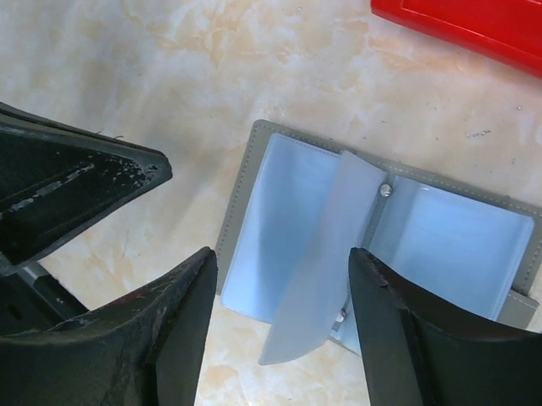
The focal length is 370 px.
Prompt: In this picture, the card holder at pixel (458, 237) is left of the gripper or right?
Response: right

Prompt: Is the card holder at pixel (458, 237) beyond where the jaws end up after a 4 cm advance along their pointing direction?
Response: no

